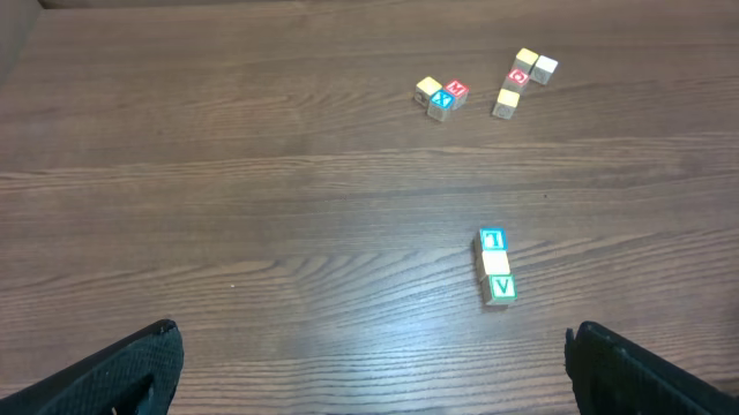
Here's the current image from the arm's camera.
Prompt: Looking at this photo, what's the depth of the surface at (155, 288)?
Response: Maybe 45.8 centimeters.

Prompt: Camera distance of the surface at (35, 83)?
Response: I'd say 61.0 centimeters.

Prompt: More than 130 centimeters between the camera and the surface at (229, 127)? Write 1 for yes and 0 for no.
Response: 0

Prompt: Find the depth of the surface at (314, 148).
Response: 56.4 centimeters from the camera.

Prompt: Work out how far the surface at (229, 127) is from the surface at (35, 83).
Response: Roughly 34.4 centimeters in a straight line.

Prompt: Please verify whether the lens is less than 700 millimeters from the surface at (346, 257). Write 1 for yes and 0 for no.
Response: 1

